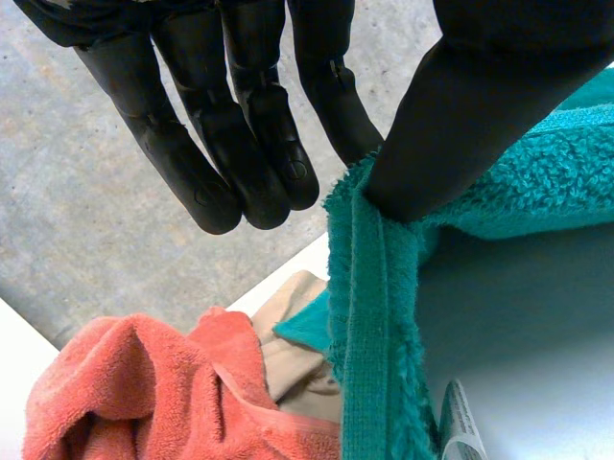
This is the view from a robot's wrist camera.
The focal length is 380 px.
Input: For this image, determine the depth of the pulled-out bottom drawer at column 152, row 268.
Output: I can't find the pulled-out bottom drawer in this picture.
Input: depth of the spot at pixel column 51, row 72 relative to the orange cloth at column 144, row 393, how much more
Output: 0.243 meters
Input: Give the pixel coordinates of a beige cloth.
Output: column 293, row 355
